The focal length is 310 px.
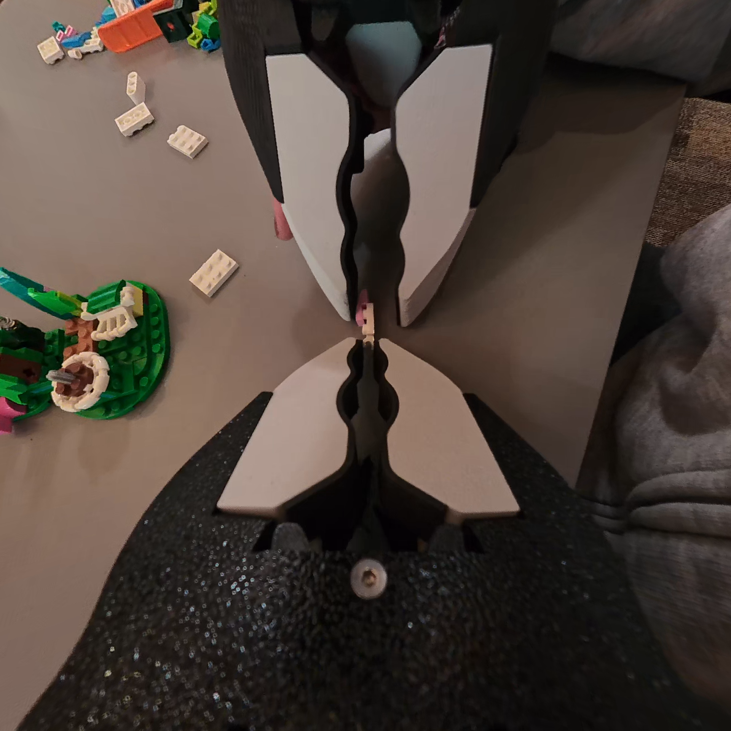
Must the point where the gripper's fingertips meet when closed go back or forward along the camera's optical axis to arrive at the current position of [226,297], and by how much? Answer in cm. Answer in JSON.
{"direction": "forward", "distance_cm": 2.5}

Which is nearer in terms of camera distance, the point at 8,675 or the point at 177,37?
the point at 8,675

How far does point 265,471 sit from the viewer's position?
0.071 meters

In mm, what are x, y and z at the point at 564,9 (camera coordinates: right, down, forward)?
(93, -167, 144)

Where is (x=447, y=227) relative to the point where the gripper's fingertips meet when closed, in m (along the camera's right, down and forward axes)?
(0.029, -0.040, -0.034)

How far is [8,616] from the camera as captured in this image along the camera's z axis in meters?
0.138

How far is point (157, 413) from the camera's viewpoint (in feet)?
0.510

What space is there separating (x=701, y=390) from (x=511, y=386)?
2.23 inches

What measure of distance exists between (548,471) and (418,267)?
0.082 metres

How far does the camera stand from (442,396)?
94 millimetres

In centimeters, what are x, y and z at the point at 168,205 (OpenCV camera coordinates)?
(-12.4, -10.1, 19.4)

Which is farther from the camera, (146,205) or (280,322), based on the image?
(146,205)

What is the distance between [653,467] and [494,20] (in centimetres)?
14.5

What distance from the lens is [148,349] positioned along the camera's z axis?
0.159m

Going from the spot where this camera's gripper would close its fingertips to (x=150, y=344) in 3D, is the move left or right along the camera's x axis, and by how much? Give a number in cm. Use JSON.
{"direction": "left", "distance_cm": 11.4}

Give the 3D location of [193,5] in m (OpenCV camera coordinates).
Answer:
(-0.131, -0.273, 0.233)

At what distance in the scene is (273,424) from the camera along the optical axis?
8.3cm

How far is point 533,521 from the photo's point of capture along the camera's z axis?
0.062m

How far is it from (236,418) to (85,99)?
322 millimetres

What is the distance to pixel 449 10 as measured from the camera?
89 mm

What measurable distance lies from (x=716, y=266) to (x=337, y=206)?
0.141 meters

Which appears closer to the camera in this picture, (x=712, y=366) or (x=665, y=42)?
(x=712, y=366)

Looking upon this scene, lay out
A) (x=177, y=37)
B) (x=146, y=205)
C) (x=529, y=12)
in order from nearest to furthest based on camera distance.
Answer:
(x=529, y=12)
(x=146, y=205)
(x=177, y=37)

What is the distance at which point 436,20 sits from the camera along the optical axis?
0.274 ft

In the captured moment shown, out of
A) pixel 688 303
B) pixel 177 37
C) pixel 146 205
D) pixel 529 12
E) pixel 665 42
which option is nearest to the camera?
pixel 529 12

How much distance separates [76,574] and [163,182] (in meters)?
0.223

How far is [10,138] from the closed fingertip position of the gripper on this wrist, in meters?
0.335
